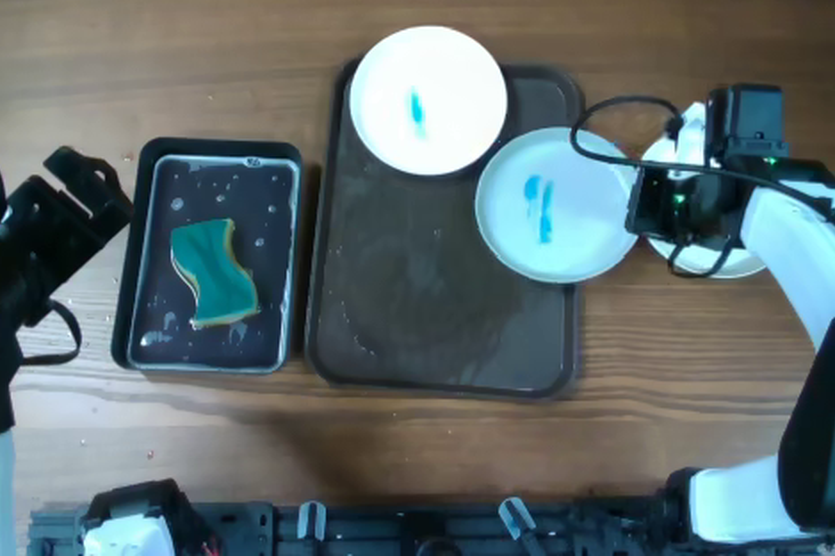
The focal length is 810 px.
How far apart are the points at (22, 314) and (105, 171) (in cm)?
16.5
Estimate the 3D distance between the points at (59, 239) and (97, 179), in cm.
4.8
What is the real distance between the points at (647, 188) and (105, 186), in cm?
50.9
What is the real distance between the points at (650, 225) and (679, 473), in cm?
23.4
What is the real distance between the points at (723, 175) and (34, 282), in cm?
51.0
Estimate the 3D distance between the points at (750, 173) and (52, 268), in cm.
50.8
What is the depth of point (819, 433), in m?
0.46
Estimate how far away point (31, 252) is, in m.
0.52
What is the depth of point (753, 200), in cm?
61.0
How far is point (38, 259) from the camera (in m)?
0.52
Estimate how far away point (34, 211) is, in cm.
54.3
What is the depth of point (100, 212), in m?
0.57
